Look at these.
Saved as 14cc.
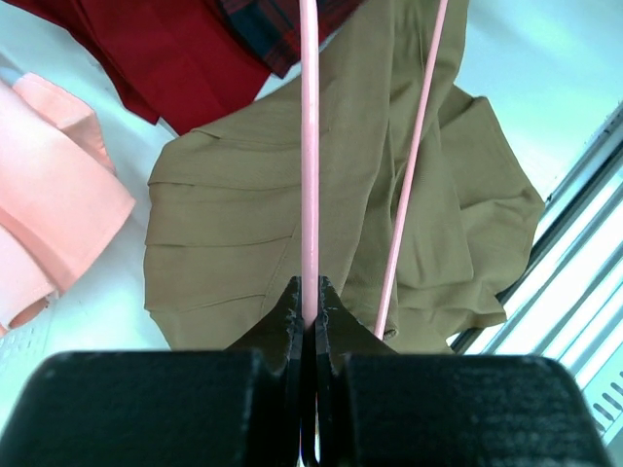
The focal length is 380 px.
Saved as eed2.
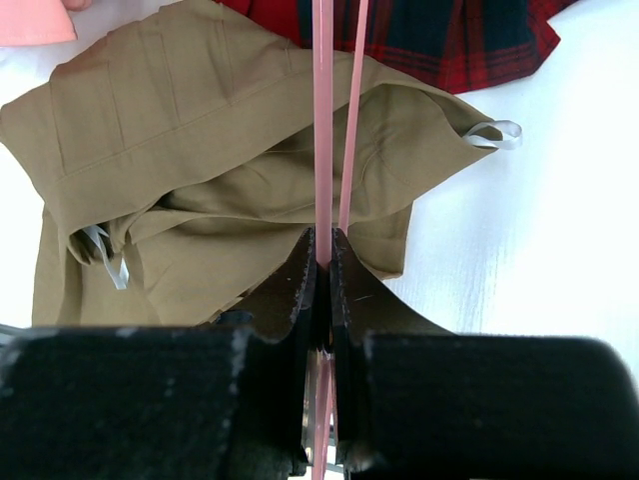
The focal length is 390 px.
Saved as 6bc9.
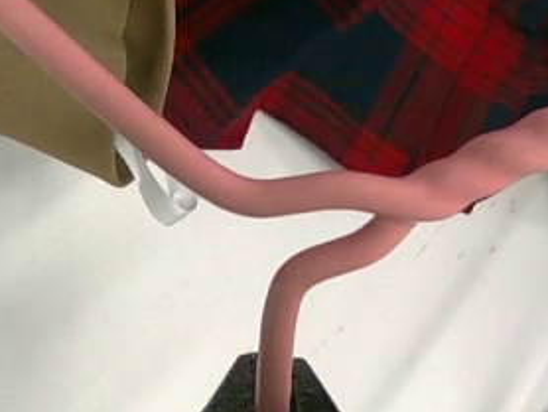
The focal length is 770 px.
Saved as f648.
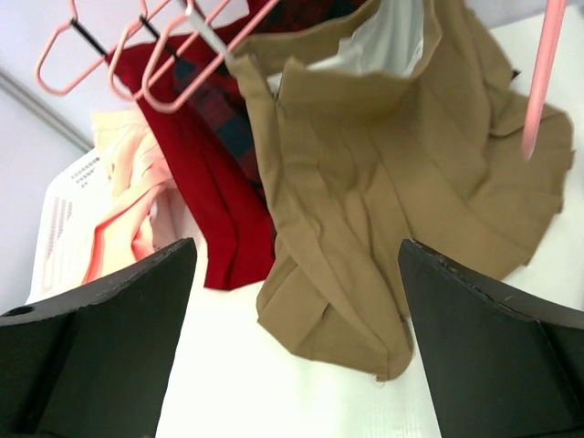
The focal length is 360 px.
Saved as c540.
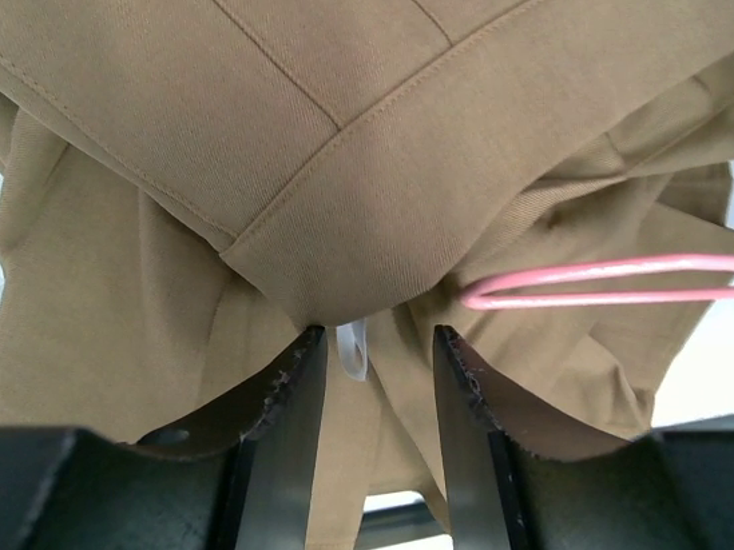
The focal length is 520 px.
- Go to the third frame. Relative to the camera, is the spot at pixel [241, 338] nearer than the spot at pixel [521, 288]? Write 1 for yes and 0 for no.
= 1
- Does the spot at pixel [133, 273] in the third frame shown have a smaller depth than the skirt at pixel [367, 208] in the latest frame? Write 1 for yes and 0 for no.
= 0
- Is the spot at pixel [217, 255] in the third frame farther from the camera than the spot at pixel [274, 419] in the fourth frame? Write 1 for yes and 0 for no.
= 0
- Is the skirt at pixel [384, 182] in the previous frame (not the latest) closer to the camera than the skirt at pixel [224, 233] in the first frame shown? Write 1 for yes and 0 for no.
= 0
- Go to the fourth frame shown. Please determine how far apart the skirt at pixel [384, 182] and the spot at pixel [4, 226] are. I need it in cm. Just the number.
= 85.1
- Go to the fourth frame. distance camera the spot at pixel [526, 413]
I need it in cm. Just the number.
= 7.0
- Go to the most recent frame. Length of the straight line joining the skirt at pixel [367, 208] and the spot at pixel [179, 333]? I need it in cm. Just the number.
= 6.9
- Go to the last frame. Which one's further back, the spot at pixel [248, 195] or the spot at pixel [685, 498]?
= spot at pixel [248, 195]
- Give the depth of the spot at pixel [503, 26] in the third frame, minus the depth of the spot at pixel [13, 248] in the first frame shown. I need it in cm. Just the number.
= 17.7
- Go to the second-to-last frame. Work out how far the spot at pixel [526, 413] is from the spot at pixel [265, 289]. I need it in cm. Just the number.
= 40.0
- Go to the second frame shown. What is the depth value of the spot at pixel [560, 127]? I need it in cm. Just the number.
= 29.1
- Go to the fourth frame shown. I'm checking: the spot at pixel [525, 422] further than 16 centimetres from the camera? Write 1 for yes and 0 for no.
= 0
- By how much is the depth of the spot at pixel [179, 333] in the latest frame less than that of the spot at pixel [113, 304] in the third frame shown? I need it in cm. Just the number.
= 12.6
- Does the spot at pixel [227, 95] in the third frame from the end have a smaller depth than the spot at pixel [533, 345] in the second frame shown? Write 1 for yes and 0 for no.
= 0
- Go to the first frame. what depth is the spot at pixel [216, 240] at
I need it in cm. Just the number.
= 30.3
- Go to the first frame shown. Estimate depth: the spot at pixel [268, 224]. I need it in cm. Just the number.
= 30.0
